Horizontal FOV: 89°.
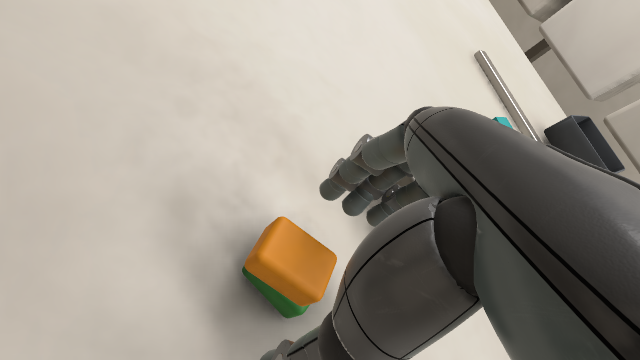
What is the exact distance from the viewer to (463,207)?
0.085 m

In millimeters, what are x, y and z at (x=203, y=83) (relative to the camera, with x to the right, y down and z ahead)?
(-102, -84, 288)

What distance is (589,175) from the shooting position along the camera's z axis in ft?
0.231

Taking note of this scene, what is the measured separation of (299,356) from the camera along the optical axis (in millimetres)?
128

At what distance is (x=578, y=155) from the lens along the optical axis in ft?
2.034

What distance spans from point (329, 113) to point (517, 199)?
30.2 cm

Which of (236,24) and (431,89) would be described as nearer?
(236,24)

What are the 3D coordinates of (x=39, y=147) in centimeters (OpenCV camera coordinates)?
(-17.0, -2.0, 20.0)

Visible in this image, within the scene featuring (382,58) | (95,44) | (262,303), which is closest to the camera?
(262,303)

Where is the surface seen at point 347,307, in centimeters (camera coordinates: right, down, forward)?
(0.8, 3.9, 10.0)

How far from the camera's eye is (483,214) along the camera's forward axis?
0.253 feet

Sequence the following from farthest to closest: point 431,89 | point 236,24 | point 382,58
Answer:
1. point 431,89
2. point 382,58
3. point 236,24

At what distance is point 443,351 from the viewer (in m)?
0.297

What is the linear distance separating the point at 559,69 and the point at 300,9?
9.212 feet

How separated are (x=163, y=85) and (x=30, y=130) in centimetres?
9.4

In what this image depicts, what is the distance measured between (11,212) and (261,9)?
31.1cm

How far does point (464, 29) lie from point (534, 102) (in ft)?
0.813

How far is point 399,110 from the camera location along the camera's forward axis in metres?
0.443

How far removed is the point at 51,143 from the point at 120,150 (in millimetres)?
37

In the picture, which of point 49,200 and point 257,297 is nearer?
point 49,200

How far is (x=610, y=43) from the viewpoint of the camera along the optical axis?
1078mm

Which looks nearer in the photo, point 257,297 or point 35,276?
point 35,276

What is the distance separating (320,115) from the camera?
35.2 centimetres
